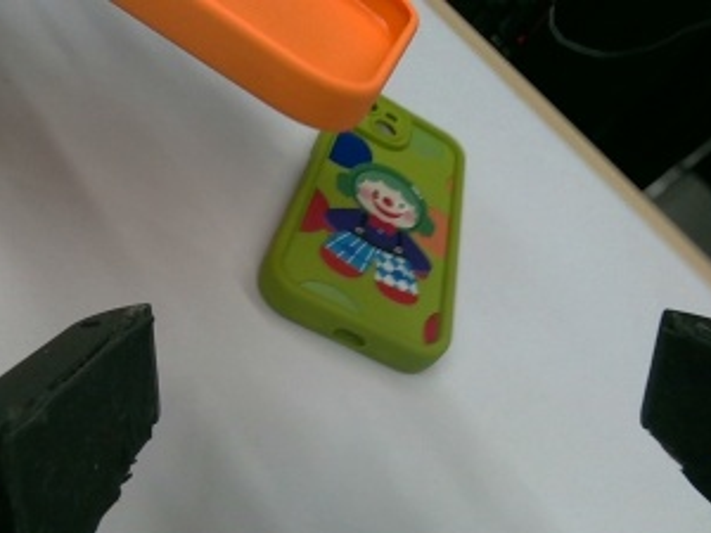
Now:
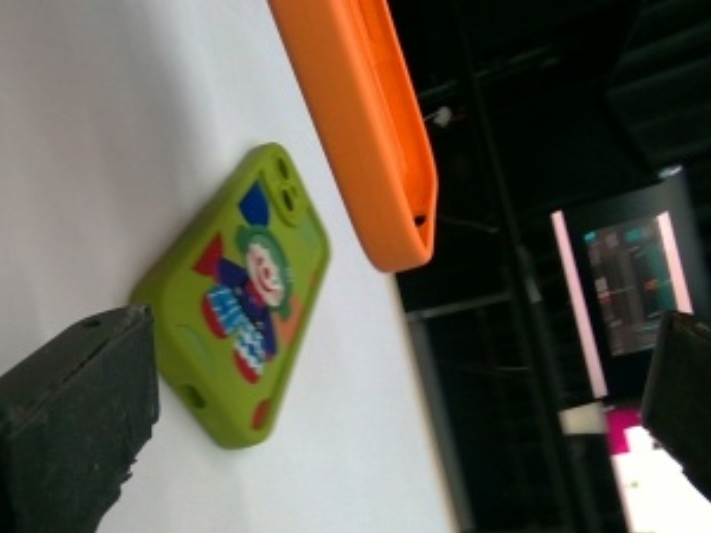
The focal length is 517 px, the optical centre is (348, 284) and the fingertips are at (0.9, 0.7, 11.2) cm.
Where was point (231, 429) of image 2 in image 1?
[404, 354]
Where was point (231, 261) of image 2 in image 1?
[340, 208]
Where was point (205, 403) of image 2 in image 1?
[364, 340]
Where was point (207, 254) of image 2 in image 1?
[311, 212]
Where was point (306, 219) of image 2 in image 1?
[417, 134]
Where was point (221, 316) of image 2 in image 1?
[348, 258]
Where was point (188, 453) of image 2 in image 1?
[369, 387]
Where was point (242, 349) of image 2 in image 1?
[386, 278]
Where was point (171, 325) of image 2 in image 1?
[292, 285]
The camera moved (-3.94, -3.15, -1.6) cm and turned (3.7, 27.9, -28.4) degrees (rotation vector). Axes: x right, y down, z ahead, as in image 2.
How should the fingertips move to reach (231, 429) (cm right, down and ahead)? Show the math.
Match in image 1: (404, 354)
Lens distortion: small
With the camera's turn undone = (404, 354) rotated by (-3.7, -27.9, 28.4) degrees = (97, 349)
Shift in x = 97 - 231 = -134 px
Pixels from centre = 97 - 348 = -251 px
Depth = (focal length * move right - pixels from centre * move ahead) / shift = (517 * (-3.94) - (-251) * (-1.6)) / (-134) = (-2036.98 - 401.6) / (-134) = -2438.58 / (-134) = 18.2 cm
Right of the camera = (x - centre x) * depth / focal length = (231 - 348) * 18.2 / 517 = -4.1 cm
Down from the camera = (y - centre y) * depth / focal length = (429 - 284) * 18.2 / 517 = 5.1 cm
Offset = (right, down, depth) - fingertips = (-4.1, 5.1, 18.2) - (0.9, 0.7, 11.2) = (-5.0, 4.4, 7.0) cm
Between the fingers? no
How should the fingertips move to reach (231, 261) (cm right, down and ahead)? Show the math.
Match in image 1: (340, 208)
Lens distortion: small
With the camera's turn undone = (340, 208) rotated by (-3.7, -27.9, 28.4) degrees = (113, 173)
Shift in x = 113 - 231 = -118 px
Pixels from centre = 113 - 348 = -235 px
Depth = (focal length * move right - pixels from centre * move ahead) / shift = (517 * (-3.94) - (-235) * (-1.6)) / (-118) = (-2036.98 - 376) / (-118) = -2412.98 / (-118) = 20.4 cm
Right of the camera = (x - centre x) * depth / focal length = (231 - 348) * 20.4 / 517 = -4.6 cm
Down from the camera = (y - centre y) * depth / focal length = (261 - 284) * 20.4 / 517 = -0.9 cm
Offset = (right, down, depth) - fingertips = (-4.6, -0.9, 20.4) - (0.9, 0.7, 11.2) = (-5.5, -1.6, 9.2) cm
Between the fingers? no
